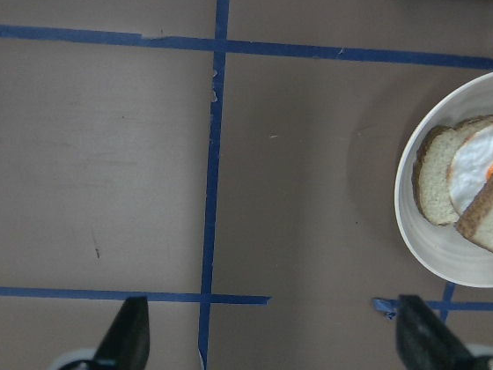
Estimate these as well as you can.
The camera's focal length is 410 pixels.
The egg slice: offset from the fingertips, in the hand frame?
Answer: The fingertips need to go 19.2 centimeters to the right, 4.4 centimeters up and 18.9 centimeters forward.
fingertips to the plate at [457, 260] under 19 centimeters?
Answer: no
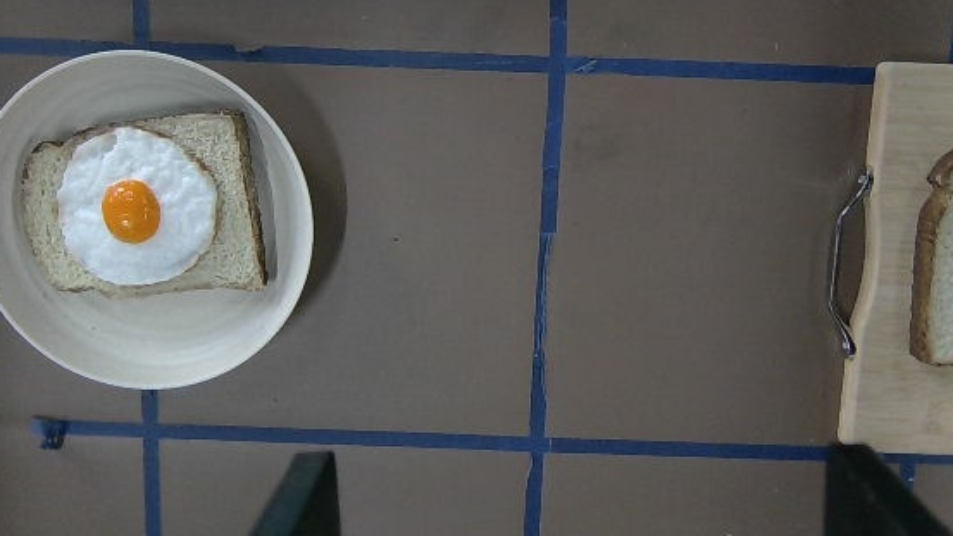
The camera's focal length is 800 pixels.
The bread at [216, 135]: offset from the fingertips, in the hand frame?
Answer: The fingertips need to go 18.5 centimeters to the left, 4.8 centimeters up and 30.6 centimeters forward.
fingertips to the egg slice under 15 centimeters?
Answer: no
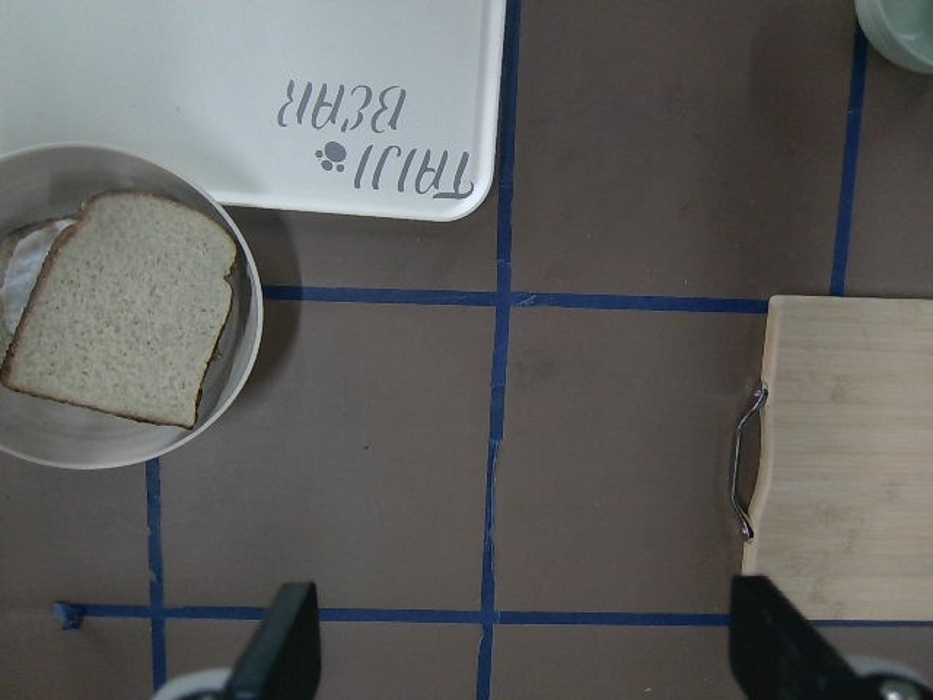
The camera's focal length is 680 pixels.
The bread at [124, 317]: offset from the fingertips, in the hand frame?
Answer: The fingertips need to go 23.0 centimeters to the left, 4.8 centimeters up and 27.3 centimeters forward.
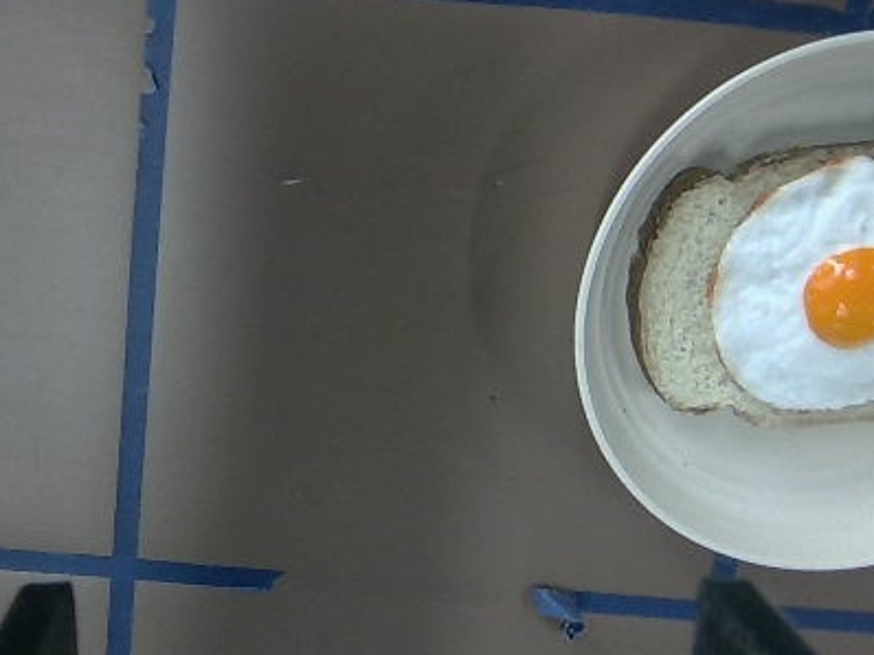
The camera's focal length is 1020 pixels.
The egg slice: offset from the fingertips, in the hand frame?
Answer: The fingertips need to go 17.4 centimeters to the right, 2.6 centimeters up and 19.2 centimeters forward.
